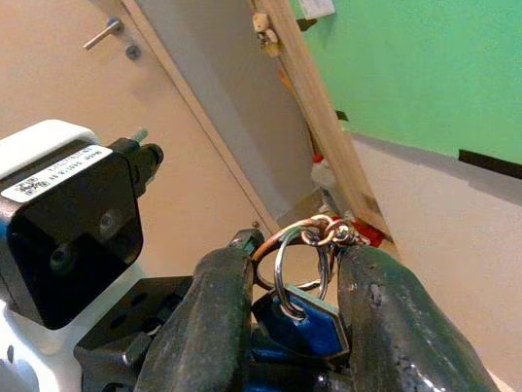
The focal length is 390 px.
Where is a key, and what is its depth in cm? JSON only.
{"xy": [316, 336], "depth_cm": 8.6}
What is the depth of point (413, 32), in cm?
38.1
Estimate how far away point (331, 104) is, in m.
0.640
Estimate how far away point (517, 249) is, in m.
0.462
